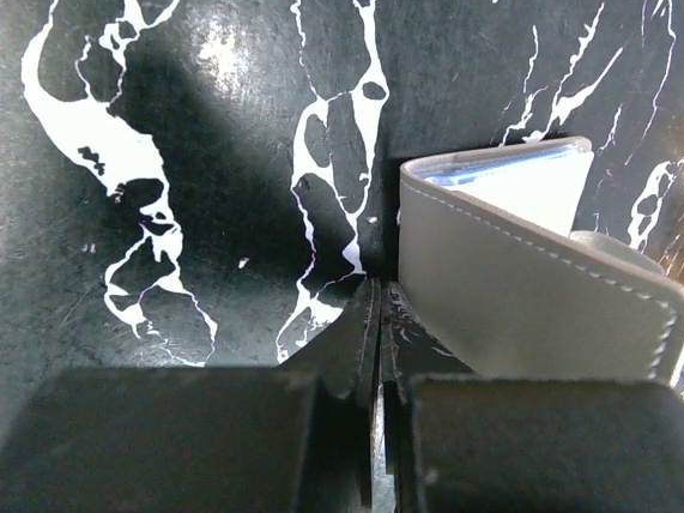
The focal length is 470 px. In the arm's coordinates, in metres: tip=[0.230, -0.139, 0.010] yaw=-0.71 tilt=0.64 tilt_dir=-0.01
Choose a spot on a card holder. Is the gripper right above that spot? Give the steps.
Card holder: at (531, 300)
Spot straight below the gripper: (374, 285)
Gap right in the image: about 0.008 m
Gap up in the image: about 0.026 m, ignoring height (the point only appears below the landing spot because of the viewpoint)
Image right, in the arm's axes = (cos(yaw), sin(yaw)) = (cos(-0.71), sin(-0.71)) = (0.758, -0.652)
Image up, in the arm's axes = (-sin(yaw), cos(yaw)) = (0.652, 0.758)
Move = gap right * image right + gap up * image up = 0.008 * (0.758, -0.652) + 0.026 * (0.652, 0.758) = (0.023, 0.014) m
Target = tip + move = (0.230, -0.139) + (0.023, 0.014) = (0.253, -0.125) m
Length of the move = sqrt(0.023^2 + 0.014^2) = 0.027 m
Lined up (within 0.02 m)? 0.027 >= 0.02, so no
